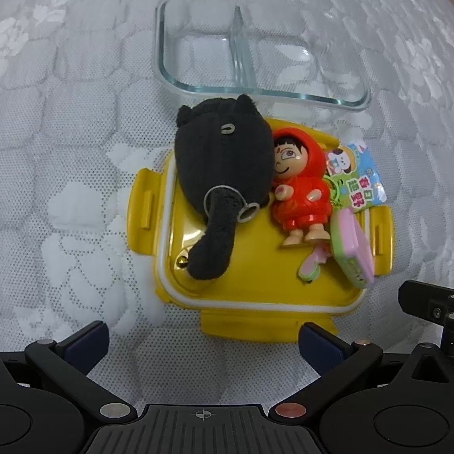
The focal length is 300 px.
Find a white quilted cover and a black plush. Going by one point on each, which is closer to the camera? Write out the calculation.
White quilted cover: at (3, 148), depth ≈ 23.1 cm
Black plush: at (222, 172), depth ≈ 17.8 cm
Depths: 17.8 < 23.1
Answer: black plush
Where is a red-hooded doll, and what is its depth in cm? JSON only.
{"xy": [302, 188], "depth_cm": 20.7}
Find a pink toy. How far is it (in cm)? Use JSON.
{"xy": [350, 244], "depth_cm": 19.9}
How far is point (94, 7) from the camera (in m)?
0.260
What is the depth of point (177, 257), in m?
0.234
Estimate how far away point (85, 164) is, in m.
0.238
